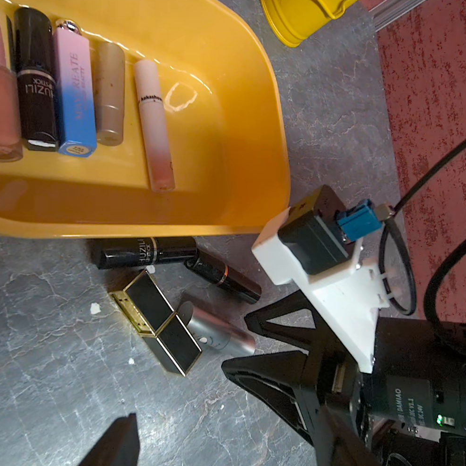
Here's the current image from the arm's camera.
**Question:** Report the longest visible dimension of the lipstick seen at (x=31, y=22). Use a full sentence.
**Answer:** The real-world length of the lipstick seen at (x=31, y=22) comes to approximately 7.9 cm.

